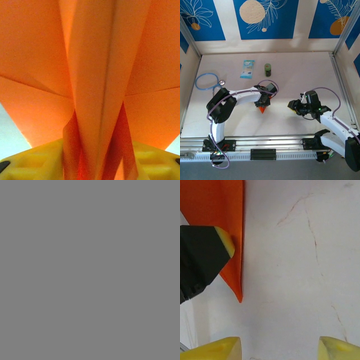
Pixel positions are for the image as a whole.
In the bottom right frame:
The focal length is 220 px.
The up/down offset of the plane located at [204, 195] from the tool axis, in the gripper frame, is 3.5 centimeters up.
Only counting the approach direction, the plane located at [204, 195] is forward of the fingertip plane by 18.0 centimeters.
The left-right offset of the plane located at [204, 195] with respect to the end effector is 8.2 centimeters to the left.
